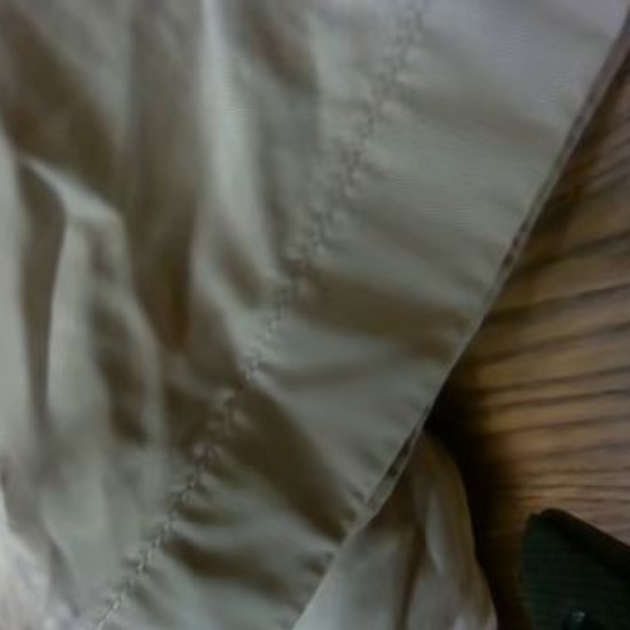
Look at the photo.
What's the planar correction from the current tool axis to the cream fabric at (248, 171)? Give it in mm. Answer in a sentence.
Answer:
Before approaching the cream fabric at (248, 171), the arm must first move 0 millimeters right and 51 millimeters up.
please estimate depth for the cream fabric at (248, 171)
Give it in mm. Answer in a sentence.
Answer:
The cream fabric at (248, 171) is at a depth of 114 millimeters.
